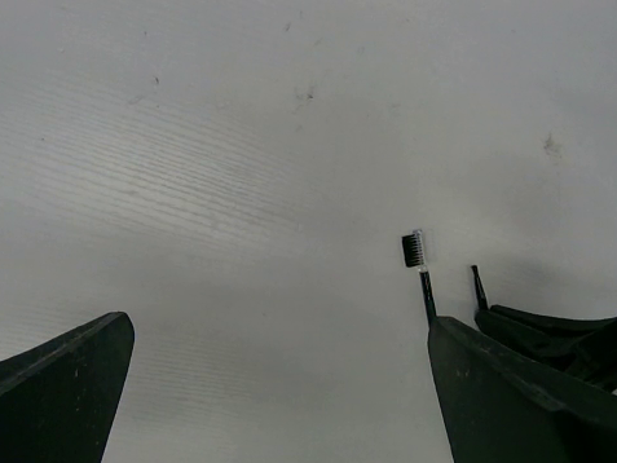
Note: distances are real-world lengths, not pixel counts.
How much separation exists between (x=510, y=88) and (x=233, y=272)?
0.783ft

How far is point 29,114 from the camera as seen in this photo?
28.1cm

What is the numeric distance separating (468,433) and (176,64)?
0.872ft

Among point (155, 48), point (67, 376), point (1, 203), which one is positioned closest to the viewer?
point (67, 376)

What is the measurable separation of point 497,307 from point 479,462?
0.279 meters

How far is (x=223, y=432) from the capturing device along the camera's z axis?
314 millimetres

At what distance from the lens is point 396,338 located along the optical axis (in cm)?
35.0

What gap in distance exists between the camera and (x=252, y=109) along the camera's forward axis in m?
0.318

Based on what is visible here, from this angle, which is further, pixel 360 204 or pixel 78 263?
pixel 360 204

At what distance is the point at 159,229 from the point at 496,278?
0.241 metres

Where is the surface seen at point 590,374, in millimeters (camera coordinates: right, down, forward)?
(151, 77, 267)

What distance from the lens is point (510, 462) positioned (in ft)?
0.300

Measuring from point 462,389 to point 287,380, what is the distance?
22.1 cm

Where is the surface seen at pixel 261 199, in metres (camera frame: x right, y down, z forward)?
(-0.029, -0.020, 0.320)

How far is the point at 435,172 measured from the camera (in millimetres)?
356

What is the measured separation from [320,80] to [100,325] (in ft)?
0.796

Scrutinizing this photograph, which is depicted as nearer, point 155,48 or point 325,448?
point 155,48

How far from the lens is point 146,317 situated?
30.0cm

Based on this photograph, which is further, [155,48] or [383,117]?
[383,117]

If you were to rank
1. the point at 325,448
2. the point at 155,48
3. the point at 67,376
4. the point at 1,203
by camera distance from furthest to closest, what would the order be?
the point at 325,448, the point at 155,48, the point at 1,203, the point at 67,376

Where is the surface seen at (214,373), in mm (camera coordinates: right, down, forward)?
(-59, 89, 312)

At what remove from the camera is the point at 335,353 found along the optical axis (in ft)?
1.104

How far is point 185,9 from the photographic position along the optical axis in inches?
12.03
